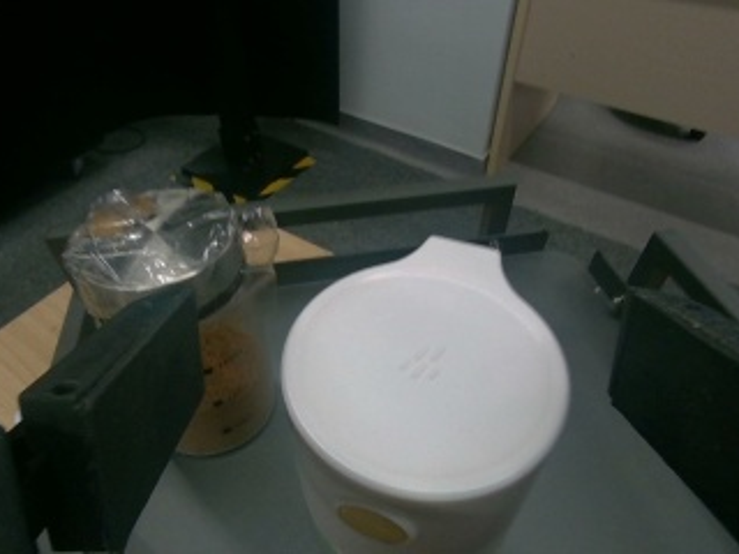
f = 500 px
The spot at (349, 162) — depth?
Approximately 179 cm.
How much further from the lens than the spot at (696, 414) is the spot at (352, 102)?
Approximately 172 cm.
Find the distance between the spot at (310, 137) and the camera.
Approximately 191 cm.
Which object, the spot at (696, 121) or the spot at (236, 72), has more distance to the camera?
The spot at (236, 72).
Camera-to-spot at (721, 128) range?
Approximately 124 cm.
